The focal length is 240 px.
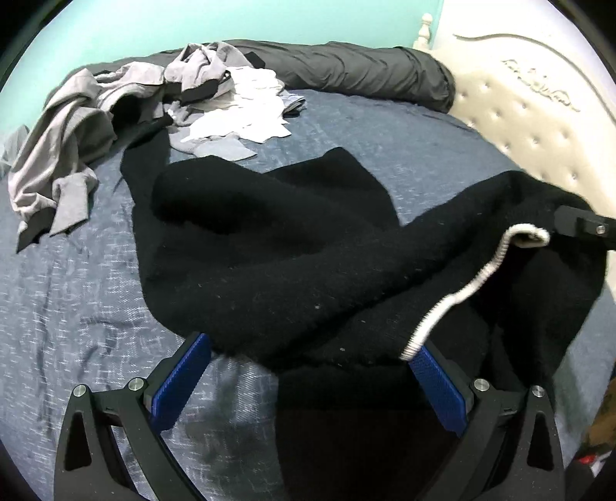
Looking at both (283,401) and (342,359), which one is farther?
(283,401)

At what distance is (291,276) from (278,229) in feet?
0.18

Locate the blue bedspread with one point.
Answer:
(69, 293)

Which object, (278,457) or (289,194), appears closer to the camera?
(278,457)

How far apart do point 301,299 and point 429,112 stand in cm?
103.9

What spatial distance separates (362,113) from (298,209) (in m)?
0.61

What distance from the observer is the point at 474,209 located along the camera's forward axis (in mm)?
106

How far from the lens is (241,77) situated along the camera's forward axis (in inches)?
16.60

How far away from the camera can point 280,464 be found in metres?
0.11

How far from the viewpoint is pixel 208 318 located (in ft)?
0.39

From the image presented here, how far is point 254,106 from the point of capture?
43.2 centimetres

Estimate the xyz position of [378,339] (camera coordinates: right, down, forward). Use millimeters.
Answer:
(33, 37, 105)

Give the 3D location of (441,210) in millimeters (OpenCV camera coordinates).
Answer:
(73, -28, 114)

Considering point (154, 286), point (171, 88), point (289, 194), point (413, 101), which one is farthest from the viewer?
point (413, 101)

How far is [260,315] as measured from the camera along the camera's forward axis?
115 mm

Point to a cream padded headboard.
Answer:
(539, 116)

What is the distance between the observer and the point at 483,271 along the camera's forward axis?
0.344 feet

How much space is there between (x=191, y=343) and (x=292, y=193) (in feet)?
0.40

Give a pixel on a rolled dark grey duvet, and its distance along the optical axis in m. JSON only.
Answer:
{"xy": [347, 73], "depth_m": 0.663}

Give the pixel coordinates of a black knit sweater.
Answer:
(293,251)

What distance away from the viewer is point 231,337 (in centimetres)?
11.9
